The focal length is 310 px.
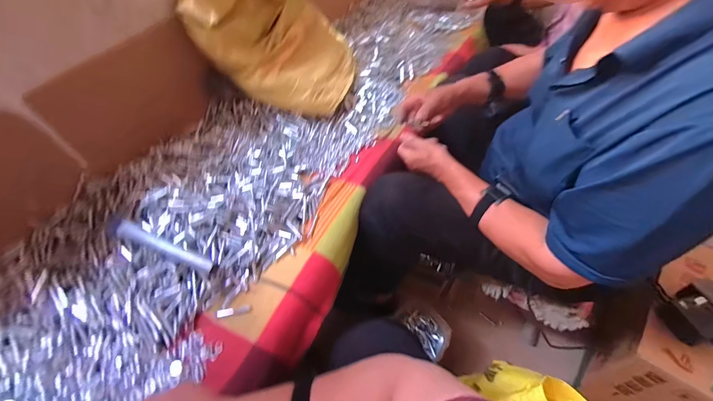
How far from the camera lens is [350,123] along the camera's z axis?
0.80 metres

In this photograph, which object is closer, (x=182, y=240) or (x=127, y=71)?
(x=182, y=240)

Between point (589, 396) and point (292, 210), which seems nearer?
point (292, 210)

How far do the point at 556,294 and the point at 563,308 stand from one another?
3.0cm

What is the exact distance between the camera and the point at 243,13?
69.4 cm

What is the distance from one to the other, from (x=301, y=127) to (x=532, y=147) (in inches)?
20.32

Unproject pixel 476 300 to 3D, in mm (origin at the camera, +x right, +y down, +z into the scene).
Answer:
(379, 315, 978)

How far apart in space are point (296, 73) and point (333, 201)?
1.078ft

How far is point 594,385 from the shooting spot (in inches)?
29.71

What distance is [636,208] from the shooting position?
0.36 metres

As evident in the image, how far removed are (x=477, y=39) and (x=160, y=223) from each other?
1.31m

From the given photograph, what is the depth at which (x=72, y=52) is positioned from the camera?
60.0 cm

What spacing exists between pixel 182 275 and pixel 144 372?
0.14 meters

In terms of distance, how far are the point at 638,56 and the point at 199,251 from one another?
26.21 inches

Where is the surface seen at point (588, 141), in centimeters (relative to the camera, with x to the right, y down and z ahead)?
(30.2, -7.7, 40.3)

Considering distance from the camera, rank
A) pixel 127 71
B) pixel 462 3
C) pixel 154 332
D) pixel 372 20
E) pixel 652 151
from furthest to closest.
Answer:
pixel 372 20 > pixel 462 3 > pixel 127 71 > pixel 154 332 > pixel 652 151

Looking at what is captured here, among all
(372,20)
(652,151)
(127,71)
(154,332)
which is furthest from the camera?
(372,20)

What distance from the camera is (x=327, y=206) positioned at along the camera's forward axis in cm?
64.6

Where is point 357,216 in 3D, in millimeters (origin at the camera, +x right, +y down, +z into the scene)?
(1, 33, 647)

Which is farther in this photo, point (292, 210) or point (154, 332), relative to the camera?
point (292, 210)

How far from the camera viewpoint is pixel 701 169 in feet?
0.99

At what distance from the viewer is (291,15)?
30.05 inches

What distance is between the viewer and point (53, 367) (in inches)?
16.48
